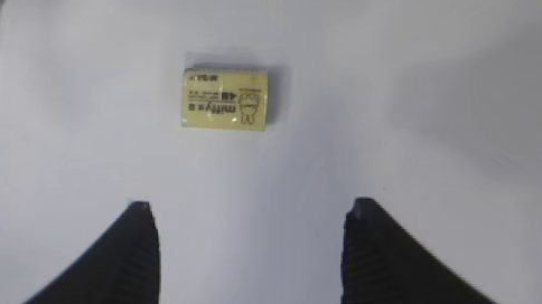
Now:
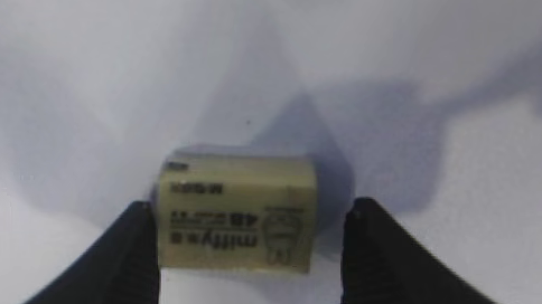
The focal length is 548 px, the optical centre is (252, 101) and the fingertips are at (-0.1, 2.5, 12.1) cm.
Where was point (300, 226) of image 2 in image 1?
[259, 100]
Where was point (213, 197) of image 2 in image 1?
[212, 82]
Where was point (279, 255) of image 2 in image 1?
[247, 117]
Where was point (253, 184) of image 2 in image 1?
[234, 76]
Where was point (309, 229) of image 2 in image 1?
[264, 104]
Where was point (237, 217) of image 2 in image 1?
[225, 94]
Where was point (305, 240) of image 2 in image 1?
[261, 110]
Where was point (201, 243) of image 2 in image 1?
[205, 110]
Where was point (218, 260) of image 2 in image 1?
[214, 121]
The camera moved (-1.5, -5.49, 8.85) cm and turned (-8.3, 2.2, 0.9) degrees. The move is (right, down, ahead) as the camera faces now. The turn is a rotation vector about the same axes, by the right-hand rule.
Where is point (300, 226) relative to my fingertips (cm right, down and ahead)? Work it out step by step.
Same point in image 1: (259, 100)
Lens distortion: small
Corrected for the turn = (259, 100) rotated by (8.3, -2.2, -0.9) degrees = (237, 20)
Shift in y = 20 - 226 = -206 px
Pixels from centre = 20 - 101 = -81 px
Depth = (focal length * move down - pixels from centre * move ahead) / shift = (548 * (-5.49) - (-81) * 8.85) / (-206) = (-3008.52 - (-716.85)) / (-206) = -2291.67 / (-206) = 11.1 cm
Right of the camera = (x - centre x) * depth / focal length = (300 - 252) * 11.1 / 548 = 1.0 cm
Down from the camera = (y - centre y) * depth / focal length = (226 - 101) * 11.1 / 548 = 2.5 cm
Offset = (right, down, depth) - fingertips = (1.0, 2.5, 11.1) - (-0.1, 2.5, 12.1) = (1.1, 0.0, -1.0) cm
Would closing now pinch that exact spot? yes
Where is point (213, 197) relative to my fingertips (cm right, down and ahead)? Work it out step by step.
Same point in image 1: (212, 82)
Lens distortion: small
Corrected for the turn = (212, 82) rotated by (8.3, -2.2, -0.9) degrees = (189, 2)
Shift in y = 2 - 197 = -195 px
Pixels from centre = 2 - 101 = -99 px
Depth = (focal length * move down - pixels from centre * move ahead) / shift = (548 * (-5.49) - (-99) * 8.85) / (-195) = (-3008.52 - (-876.15)) / (-195) = -2132.37 / (-195) = 10.9 cm
Right of the camera = (x - centre x) * depth / focal length = (213 - 252) * 10.9 / 548 = -0.8 cm
Down from the camera = (y - centre y) * depth / focal length = (197 - 101) * 10.9 / 548 = 1.9 cm
Offset = (right, down, depth) - fingertips = (-0.8, 1.9, 10.9) - (-0.1, 2.5, 12.1) = (-0.7, -0.6, -1.2) cm
Would closing now pinch that exact spot? maybe
